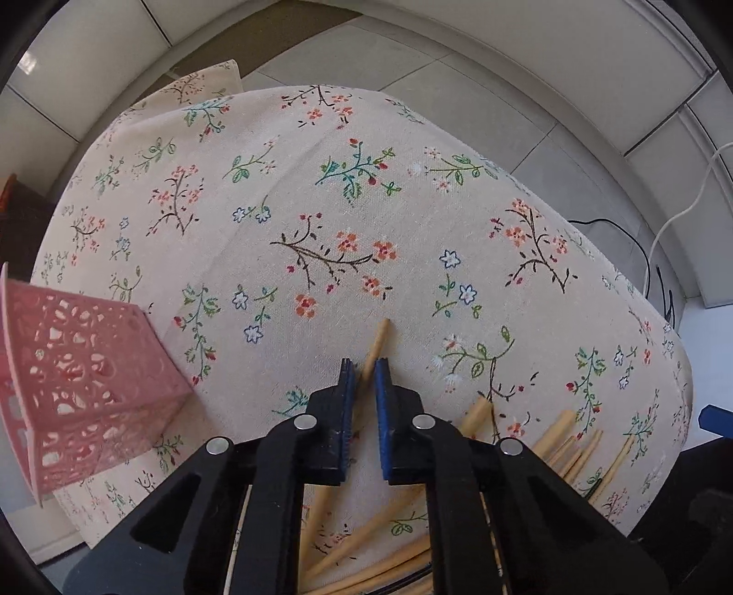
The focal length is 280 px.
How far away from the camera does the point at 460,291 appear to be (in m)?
0.128

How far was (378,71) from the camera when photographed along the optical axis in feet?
1.484

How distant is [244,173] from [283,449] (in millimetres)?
145

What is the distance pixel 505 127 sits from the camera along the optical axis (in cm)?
42.5

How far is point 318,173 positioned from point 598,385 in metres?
0.199

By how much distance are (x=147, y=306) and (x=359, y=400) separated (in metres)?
0.137

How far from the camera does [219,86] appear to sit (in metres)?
0.220

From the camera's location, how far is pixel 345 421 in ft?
0.284

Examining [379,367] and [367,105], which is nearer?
[379,367]

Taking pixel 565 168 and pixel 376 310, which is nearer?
pixel 376 310

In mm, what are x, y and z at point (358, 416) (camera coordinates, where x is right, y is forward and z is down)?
(-4, 123, 54)

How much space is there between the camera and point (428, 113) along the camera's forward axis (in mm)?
433

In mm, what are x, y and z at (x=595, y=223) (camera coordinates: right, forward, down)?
(440, 395, -147)

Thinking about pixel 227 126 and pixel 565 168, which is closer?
pixel 227 126

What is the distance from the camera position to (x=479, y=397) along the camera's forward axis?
0.121m

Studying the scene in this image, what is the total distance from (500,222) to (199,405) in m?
0.186

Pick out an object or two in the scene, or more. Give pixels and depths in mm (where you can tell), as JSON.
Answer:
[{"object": "flowered cloth", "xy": [320, 192], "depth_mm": 137}, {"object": "pink openwork basket", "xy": [73, 389]}]

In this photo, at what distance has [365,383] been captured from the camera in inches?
4.89
